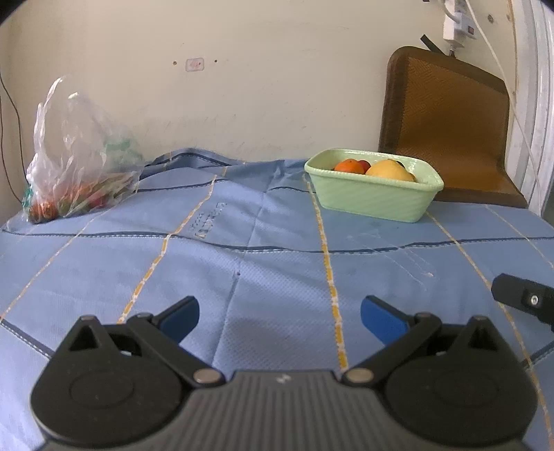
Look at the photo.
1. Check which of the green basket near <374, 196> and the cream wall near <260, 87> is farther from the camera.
The cream wall
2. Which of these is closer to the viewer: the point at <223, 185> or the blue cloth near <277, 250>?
The blue cloth near <277, 250>
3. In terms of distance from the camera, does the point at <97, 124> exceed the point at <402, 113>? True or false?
False
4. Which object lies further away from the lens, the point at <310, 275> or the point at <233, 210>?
The point at <233, 210>
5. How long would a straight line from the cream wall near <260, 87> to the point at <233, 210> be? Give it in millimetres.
Roughly 245 millimeters
